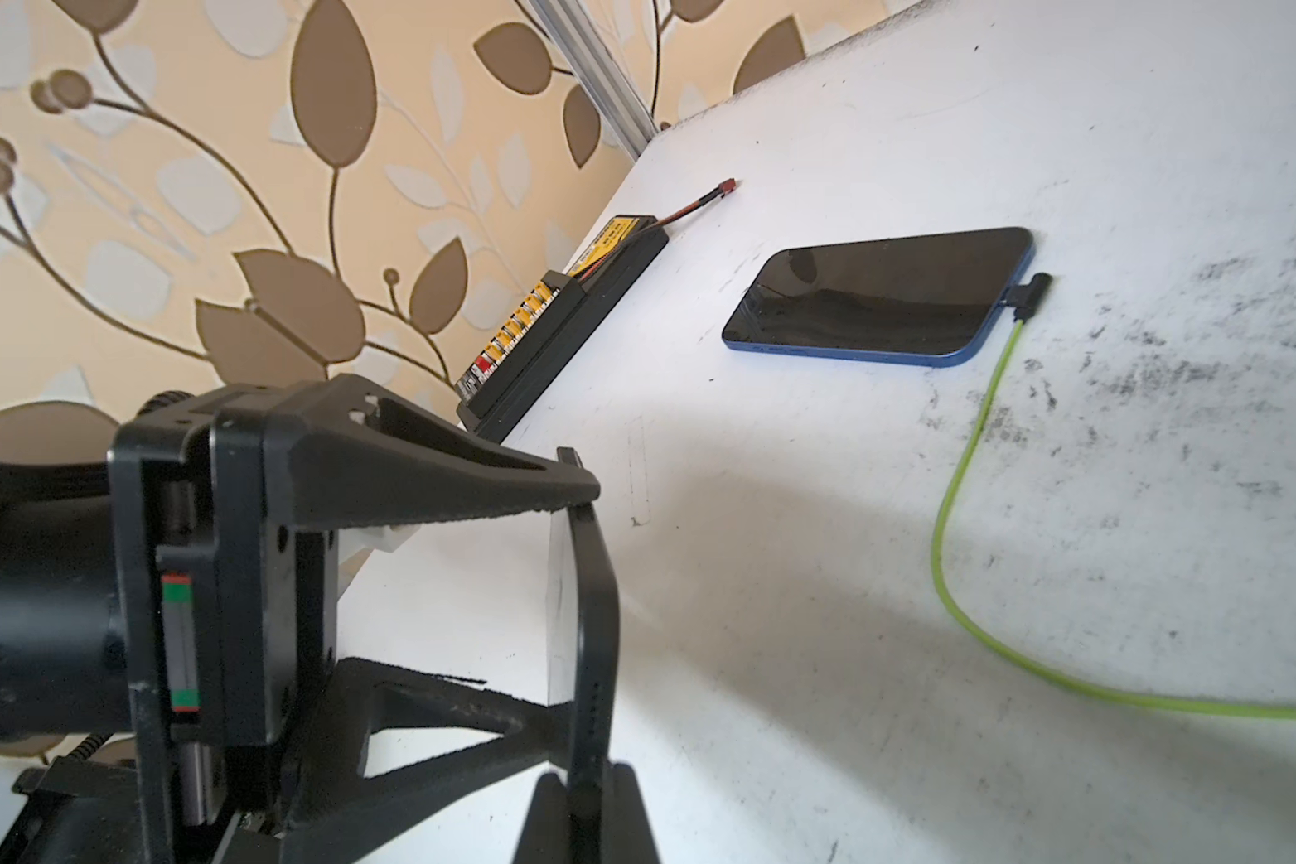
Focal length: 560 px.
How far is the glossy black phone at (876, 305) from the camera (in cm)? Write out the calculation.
True size: about 14.7 cm
Endpoints: (728, 320), (1002, 294)
Apparent size = sqrt((1002 - 728)^2 + (320 - 294)^2) = 275 px
Distance = focal length * true size / apparent size = 560 * 14.7 / 275 = 29.9 cm
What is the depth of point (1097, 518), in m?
0.180
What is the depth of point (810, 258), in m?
0.344
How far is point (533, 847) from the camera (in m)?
0.076
